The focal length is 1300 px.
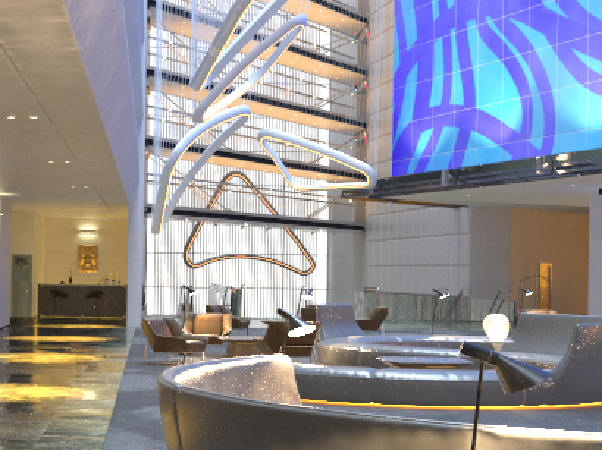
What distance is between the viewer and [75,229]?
4679cm

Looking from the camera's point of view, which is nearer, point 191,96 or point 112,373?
point 112,373

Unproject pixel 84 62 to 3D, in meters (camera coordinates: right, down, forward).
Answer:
(-2.02, -1.52, 12.05)

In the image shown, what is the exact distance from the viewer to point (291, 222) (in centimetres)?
5847

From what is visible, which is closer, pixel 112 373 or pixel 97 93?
pixel 97 93

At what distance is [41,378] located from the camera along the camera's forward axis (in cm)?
1801

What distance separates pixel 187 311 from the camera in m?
43.4

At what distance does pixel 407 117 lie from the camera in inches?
1789

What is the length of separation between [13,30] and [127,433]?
398 cm

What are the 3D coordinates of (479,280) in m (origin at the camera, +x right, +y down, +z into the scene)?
(6.84, 2.18, 51.22)

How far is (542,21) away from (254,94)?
19.2m

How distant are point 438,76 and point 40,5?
35.0 metres

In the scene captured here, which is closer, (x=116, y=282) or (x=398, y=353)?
(x=398, y=353)

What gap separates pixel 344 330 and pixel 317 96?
3811cm

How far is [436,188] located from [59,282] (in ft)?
46.7

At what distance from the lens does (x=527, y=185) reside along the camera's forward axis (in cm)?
3912

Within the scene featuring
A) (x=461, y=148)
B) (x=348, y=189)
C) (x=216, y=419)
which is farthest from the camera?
(x=348, y=189)

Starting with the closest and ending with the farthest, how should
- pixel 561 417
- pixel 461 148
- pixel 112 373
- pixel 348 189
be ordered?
pixel 561 417 < pixel 112 373 < pixel 461 148 < pixel 348 189

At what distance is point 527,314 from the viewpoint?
19613mm

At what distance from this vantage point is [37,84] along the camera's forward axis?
43.7 ft

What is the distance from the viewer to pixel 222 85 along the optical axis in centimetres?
3430

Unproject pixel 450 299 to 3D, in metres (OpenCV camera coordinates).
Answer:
(5.94, 3.03, 53.08)

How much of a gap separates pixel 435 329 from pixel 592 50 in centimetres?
882
